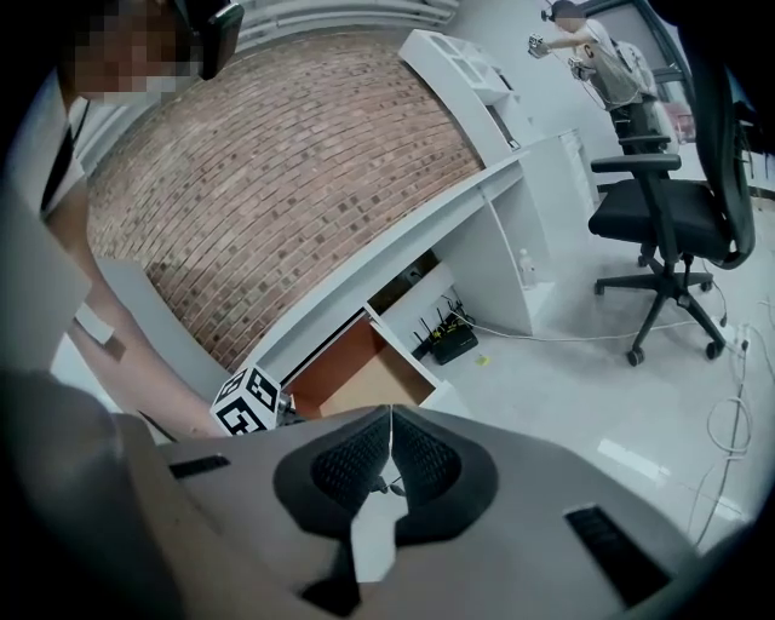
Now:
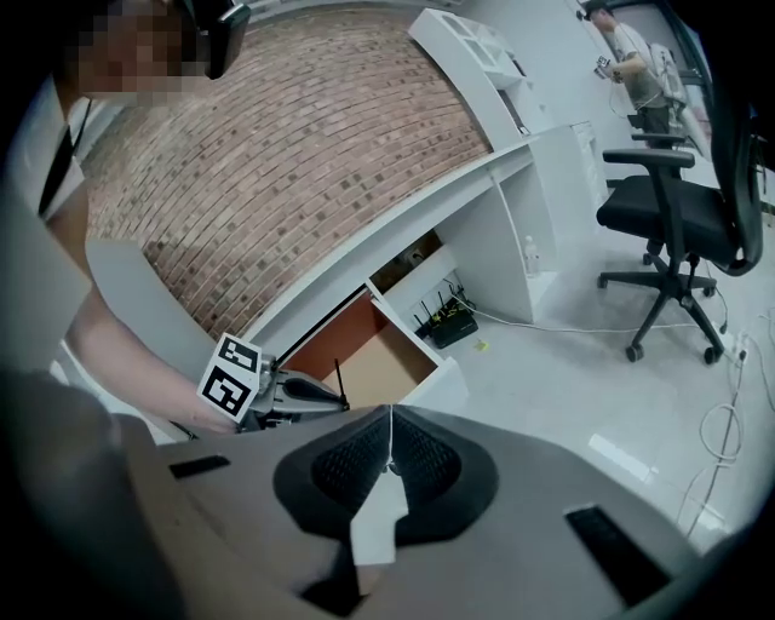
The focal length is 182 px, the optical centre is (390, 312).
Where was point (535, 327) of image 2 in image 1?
[535, 338]
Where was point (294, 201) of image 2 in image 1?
[294, 224]
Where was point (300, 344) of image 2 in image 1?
[302, 367]
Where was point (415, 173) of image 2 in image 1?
[410, 194]
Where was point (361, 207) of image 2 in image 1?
[359, 229]
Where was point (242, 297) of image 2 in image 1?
[244, 318]
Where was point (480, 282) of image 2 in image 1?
[478, 297]
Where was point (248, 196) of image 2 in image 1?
[249, 220]
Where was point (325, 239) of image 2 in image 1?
[324, 261]
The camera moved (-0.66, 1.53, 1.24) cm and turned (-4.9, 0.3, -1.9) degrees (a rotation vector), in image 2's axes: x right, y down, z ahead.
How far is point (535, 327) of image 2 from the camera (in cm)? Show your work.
Same point in image 1: (535, 338)
Lens distortion: too large to triangulate
Depth by eye: about 74.2 cm
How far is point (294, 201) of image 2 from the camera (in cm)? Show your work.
Same point in image 1: (294, 224)
Lens distortion: too large to triangulate
Depth by eye: about 73.6 cm
